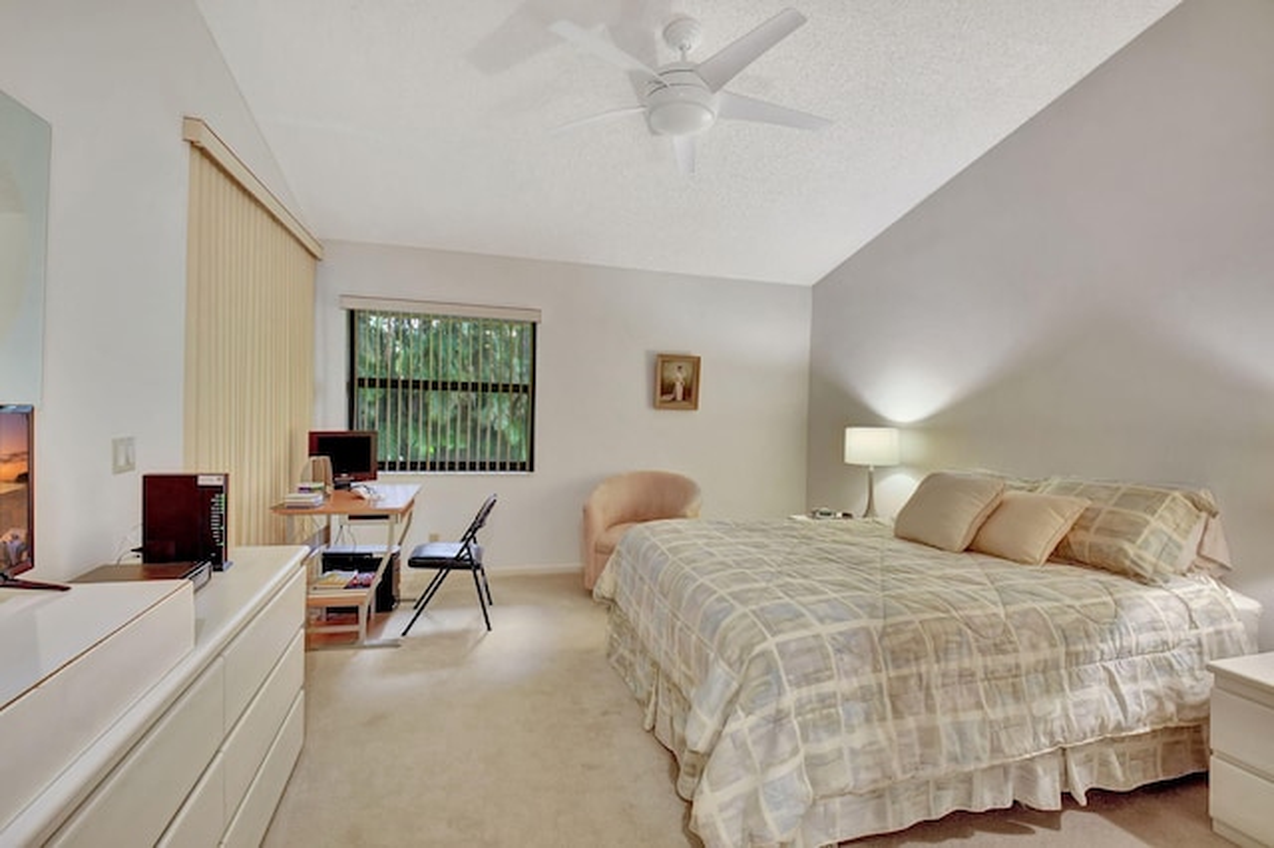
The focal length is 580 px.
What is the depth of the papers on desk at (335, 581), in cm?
330.3
